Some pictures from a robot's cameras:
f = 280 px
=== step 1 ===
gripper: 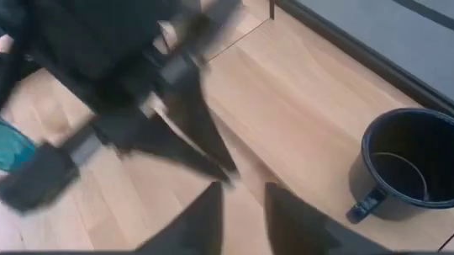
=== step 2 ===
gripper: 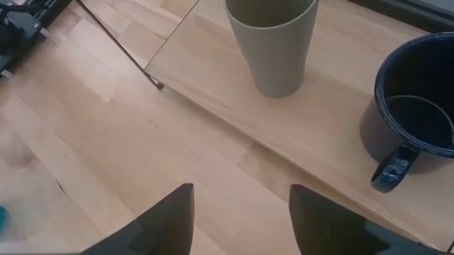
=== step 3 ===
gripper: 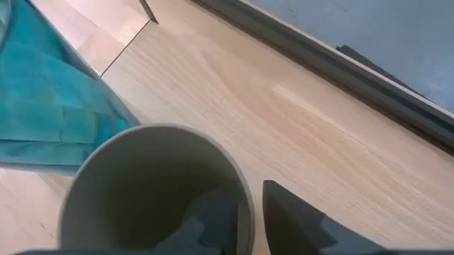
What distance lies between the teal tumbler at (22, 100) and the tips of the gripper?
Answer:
11.0 centimetres
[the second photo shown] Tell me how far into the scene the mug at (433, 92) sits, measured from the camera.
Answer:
27.3 centimetres
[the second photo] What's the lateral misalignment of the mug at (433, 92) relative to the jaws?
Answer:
20.1 centimetres right
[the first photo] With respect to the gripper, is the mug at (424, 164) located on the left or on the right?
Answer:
right
